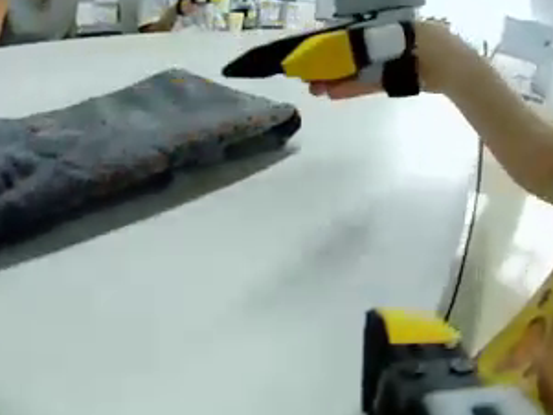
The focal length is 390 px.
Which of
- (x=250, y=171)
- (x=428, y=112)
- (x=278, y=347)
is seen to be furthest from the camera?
(x=428, y=112)

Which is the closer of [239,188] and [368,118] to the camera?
[239,188]

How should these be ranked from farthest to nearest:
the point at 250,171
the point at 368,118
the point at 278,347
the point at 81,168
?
the point at 368,118 > the point at 250,171 > the point at 81,168 > the point at 278,347

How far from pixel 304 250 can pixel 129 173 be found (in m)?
0.13

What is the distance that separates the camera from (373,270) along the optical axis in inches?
9.19

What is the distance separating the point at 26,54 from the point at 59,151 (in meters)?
0.79

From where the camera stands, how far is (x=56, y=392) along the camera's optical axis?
12.5 cm

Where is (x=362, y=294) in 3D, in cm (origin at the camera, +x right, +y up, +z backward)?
(5.0, -5.0, -21.3)

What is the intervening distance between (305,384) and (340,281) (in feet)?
0.25

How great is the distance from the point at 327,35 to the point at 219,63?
0.61 m

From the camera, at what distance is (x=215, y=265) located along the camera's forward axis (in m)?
0.22

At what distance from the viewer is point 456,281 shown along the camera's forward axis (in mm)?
230

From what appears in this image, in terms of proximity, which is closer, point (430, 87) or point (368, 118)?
point (430, 87)

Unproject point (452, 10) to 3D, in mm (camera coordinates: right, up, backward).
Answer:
(2999, 2846, -5135)

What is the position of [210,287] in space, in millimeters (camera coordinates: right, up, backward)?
(-33, -43, -202)

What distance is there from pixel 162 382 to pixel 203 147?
0.20 m

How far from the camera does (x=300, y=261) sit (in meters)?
0.23

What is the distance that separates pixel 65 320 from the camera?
0.16 metres

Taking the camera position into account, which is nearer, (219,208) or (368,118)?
(219,208)

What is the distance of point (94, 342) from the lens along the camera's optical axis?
0.15 meters

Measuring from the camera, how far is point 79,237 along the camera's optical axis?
214 mm

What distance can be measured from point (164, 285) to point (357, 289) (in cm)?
10.7

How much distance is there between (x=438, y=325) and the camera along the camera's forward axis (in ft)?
0.36
